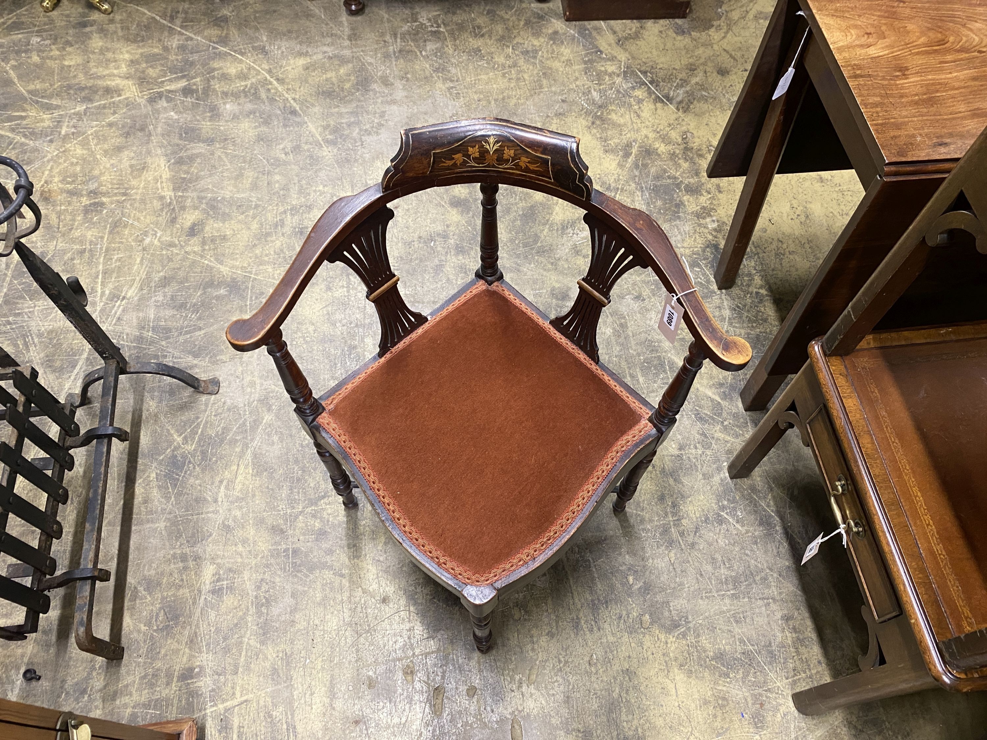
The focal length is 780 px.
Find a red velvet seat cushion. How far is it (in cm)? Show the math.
Location: (486, 432)
Opposite edges: (343, 447), (645, 414)
Size in the image = √((645 − 343)² + (447 − 414)²) = 304 px
True size ≈ 45.7 cm
Distance = focal length × true size / size in the image = 780 × 45.7 / 304 = 117.3 cm
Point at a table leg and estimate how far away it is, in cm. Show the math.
Location: (763, 167)
Opposite edges: (721, 289), (806, 25)
Size in the image = √((806 − 721)² + (289 − 25)²) = 277 px
True size ≈ 55.0 cm
Distance = focal length × true size / size in the image = 780 × 55.0 / 277 = 154.9 cm
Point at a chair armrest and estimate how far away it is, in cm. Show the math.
Location: (673, 281)
Opposite edges: (598, 190), (740, 368)
Size in the image = √((740 − 598)² + (368 − 190)²) = 228 px
True size ≈ 29.8 cm
Distance = focal length × true size / size in the image = 780 × 29.8 / 228 = 101.9 cm
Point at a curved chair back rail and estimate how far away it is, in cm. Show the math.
Location: (487, 166)
Opposite edges: (321, 217), (664, 233)
Size in the image = √((664 − 321)² + (233 − 217)²) = 343 px
True size ≈ 45.9 cm
Distance = focal length × true size / size in the image = 780 × 45.9 / 343 = 104.4 cm
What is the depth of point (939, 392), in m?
1.144
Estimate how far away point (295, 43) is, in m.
2.164
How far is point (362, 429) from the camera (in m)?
1.177
